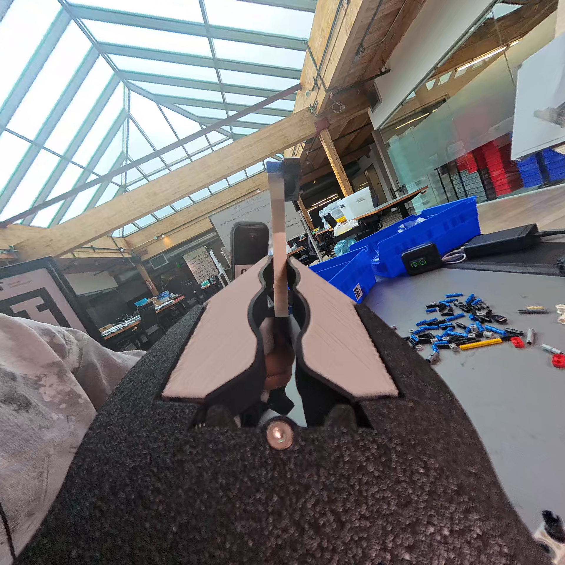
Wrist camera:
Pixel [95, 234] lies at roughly 4893 mm from the camera.
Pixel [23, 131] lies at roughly 3942 mm from the camera.
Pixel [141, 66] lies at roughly 4364 mm from the camera.
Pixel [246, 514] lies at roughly 41 mm from the camera.
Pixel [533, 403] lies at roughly 193 mm from the camera.
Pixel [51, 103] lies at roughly 3965 mm from the camera.
